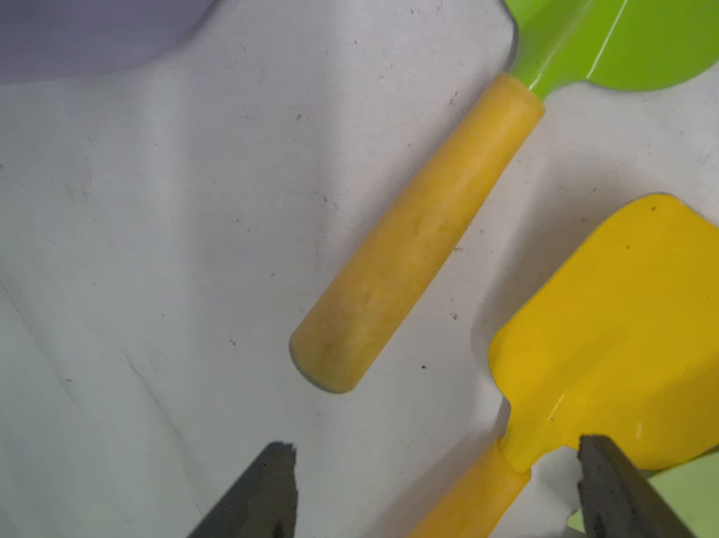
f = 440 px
Is the yellow trowel left or right of the gripper, and by how much, in centimetres? Answer: 7.6 centimetres to the right.
Along the gripper's pointing direction, how far is the fingertip plane from the yellow trowel, in centimetres? Answer: Approx. 3.7 centimetres.
